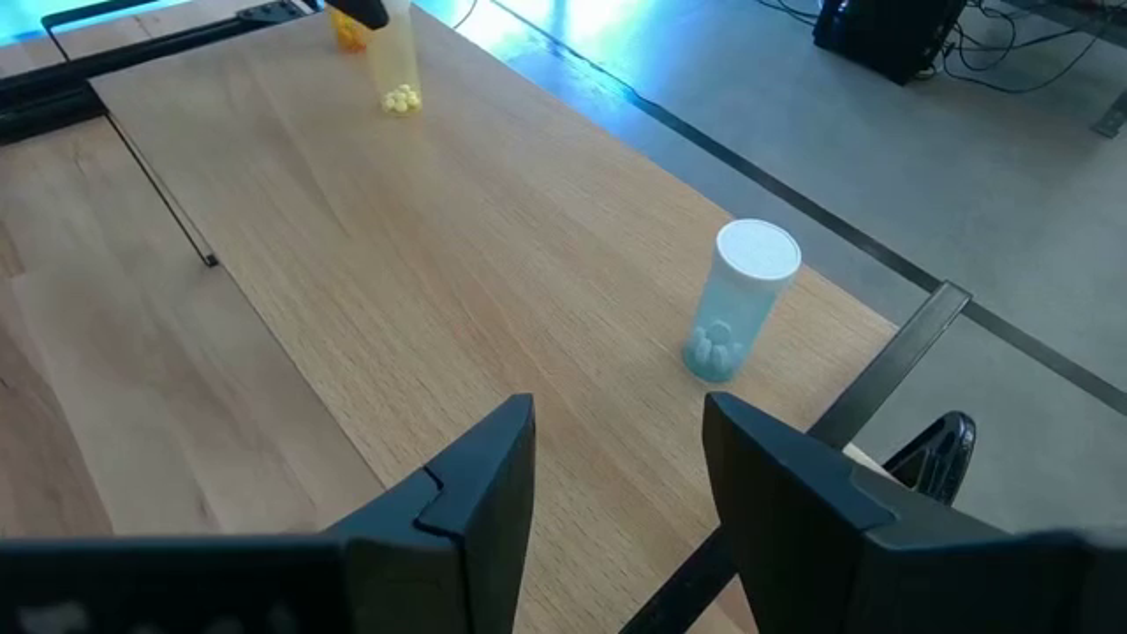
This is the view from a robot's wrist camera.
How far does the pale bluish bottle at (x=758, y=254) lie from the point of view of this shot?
6.8 in.

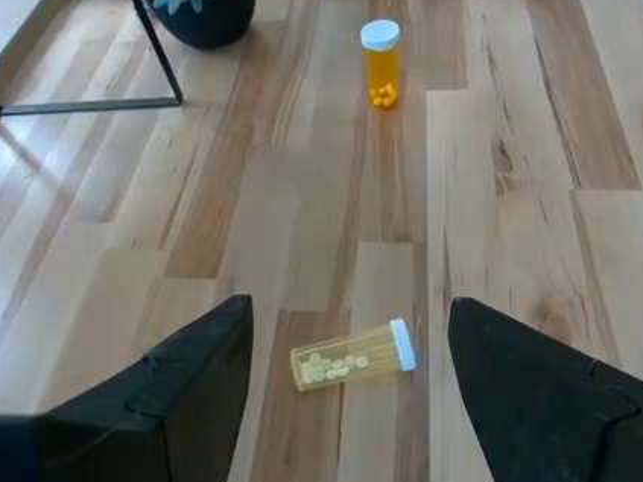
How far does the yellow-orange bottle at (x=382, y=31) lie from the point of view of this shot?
13.5 in.

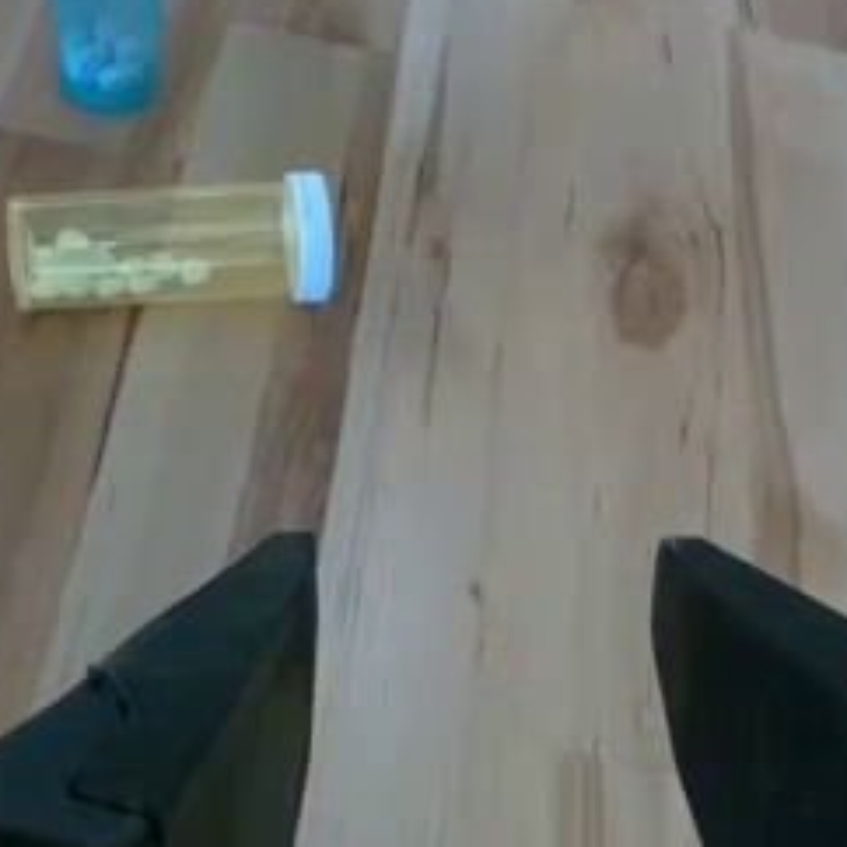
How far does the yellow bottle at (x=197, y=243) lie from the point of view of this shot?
9.4 in.

